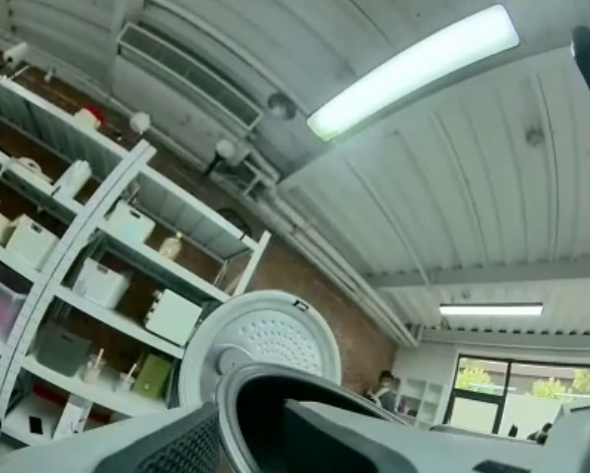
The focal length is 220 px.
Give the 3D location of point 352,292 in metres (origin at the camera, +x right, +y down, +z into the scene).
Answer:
(0.779, 0.728, 2.965)

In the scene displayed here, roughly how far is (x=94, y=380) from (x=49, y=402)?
0.583 metres

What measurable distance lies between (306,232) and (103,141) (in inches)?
71.99

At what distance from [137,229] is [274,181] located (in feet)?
4.358

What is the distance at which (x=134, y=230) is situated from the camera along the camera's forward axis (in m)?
1.051

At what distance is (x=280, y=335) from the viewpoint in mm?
319

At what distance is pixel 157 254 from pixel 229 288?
576mm

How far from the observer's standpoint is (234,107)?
1.574 m

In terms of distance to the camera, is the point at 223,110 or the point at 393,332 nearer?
the point at 223,110

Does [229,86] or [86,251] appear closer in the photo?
[86,251]

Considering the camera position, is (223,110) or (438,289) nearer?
(223,110)

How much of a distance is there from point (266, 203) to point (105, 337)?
178.3cm

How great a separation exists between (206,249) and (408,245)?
6.216 ft

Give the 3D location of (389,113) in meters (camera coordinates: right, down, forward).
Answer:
(0.609, -0.795, 1.406)

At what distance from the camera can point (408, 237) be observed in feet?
7.847

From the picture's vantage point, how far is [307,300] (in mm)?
2584

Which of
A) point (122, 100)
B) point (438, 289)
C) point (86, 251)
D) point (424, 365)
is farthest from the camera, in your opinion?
point (424, 365)

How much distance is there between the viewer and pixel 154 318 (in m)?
1.004

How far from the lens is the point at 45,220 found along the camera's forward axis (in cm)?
106.8

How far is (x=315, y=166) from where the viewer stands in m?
1.890

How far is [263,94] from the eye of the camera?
1.685 meters

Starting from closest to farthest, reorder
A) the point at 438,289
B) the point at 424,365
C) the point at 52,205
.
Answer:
the point at 52,205 → the point at 438,289 → the point at 424,365

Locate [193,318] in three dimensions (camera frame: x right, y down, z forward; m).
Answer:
(-0.581, 0.460, 1.142)
